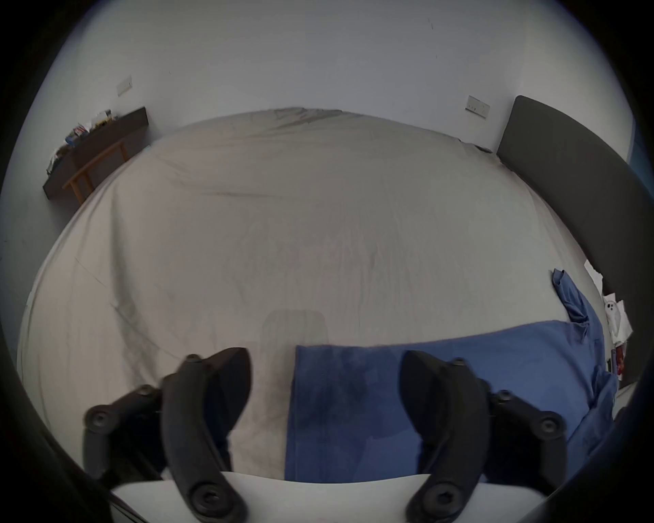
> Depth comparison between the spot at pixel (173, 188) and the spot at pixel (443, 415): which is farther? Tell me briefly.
The spot at pixel (173, 188).
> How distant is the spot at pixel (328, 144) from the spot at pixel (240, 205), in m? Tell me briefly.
approx 0.289 m
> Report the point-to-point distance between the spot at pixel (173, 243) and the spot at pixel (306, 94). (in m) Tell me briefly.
Close to 0.979 m.
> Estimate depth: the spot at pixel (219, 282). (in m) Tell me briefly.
Roughly 0.154 m.
